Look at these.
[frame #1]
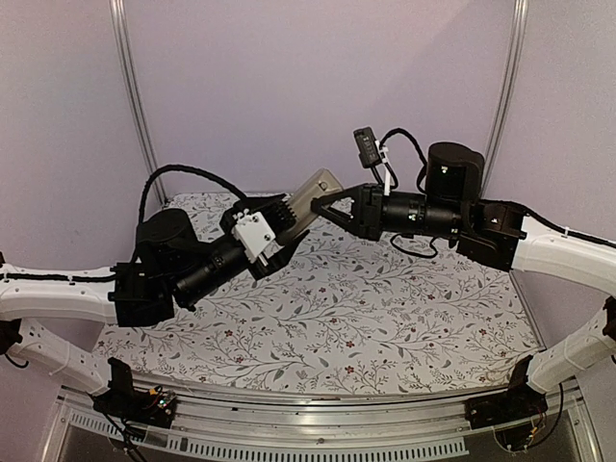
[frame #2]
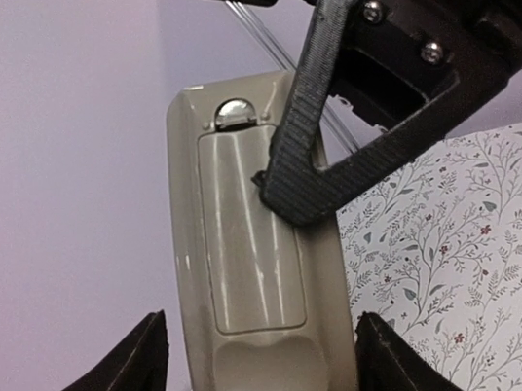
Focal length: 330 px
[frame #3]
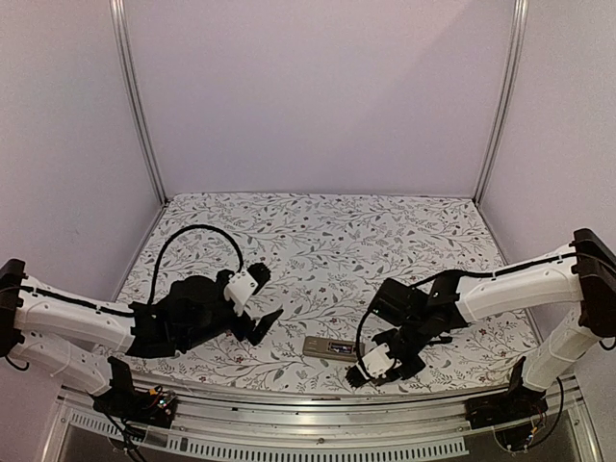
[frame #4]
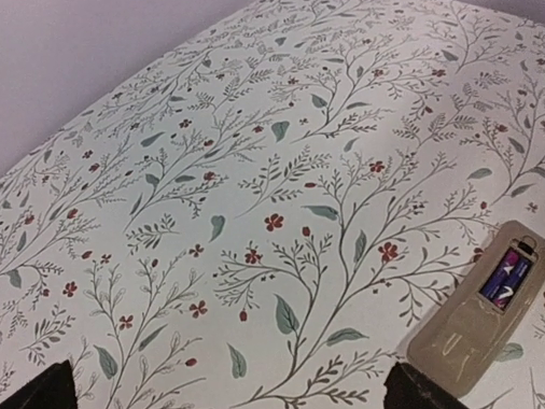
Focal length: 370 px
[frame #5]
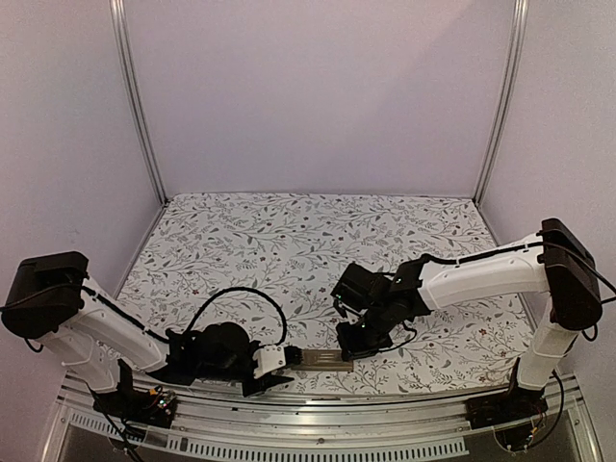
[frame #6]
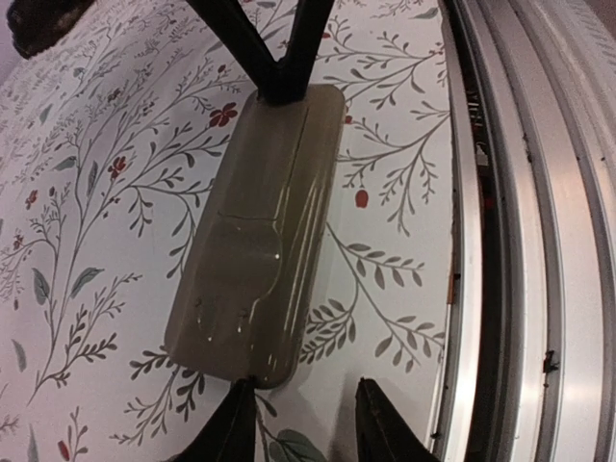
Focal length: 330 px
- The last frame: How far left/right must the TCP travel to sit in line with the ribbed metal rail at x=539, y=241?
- It's 9 centimeters right.
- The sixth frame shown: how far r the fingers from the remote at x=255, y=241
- The gap is 5 centimeters.
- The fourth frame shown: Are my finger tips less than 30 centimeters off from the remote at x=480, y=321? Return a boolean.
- True
